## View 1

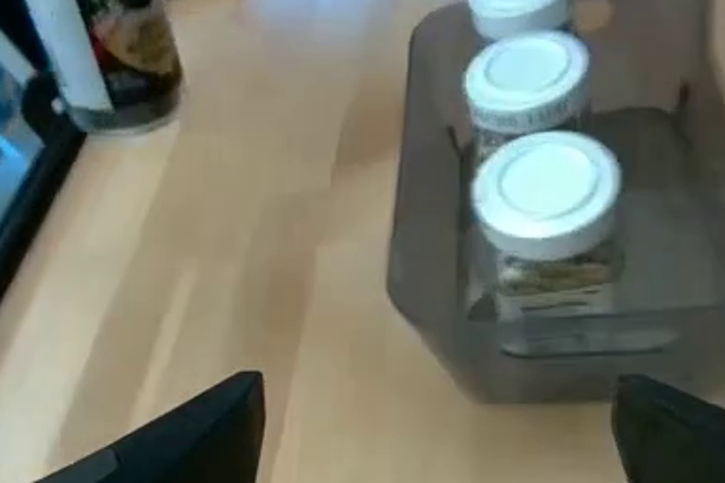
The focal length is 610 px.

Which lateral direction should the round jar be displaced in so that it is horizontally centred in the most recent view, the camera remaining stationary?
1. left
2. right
1.
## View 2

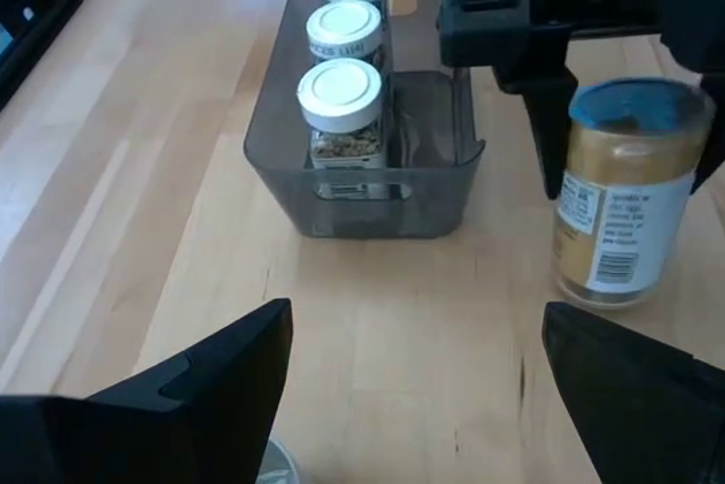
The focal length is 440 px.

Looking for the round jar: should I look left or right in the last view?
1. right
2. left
1.
